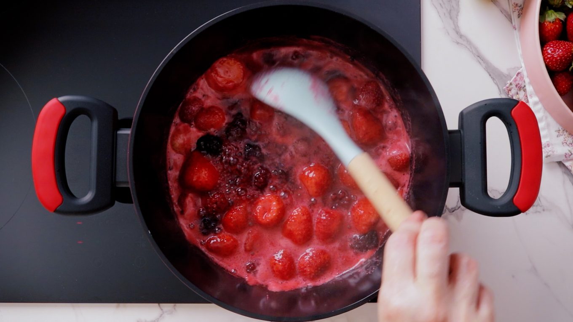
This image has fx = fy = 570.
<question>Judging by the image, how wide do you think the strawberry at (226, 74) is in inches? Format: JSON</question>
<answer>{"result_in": 1.2}</answer>
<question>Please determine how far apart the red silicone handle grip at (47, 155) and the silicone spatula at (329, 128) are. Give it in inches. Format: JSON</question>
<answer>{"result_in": 8.7}</answer>
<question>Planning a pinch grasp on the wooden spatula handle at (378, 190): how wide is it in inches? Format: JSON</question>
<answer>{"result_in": 0.8}</answer>
